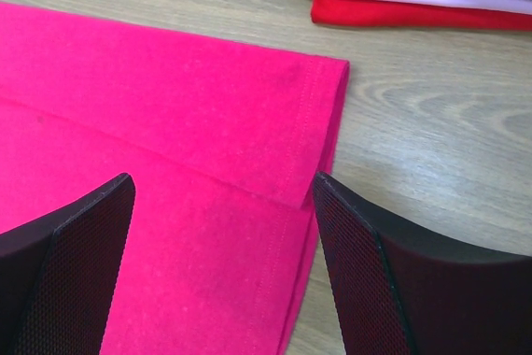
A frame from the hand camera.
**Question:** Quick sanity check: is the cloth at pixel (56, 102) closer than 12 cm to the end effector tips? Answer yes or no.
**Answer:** no

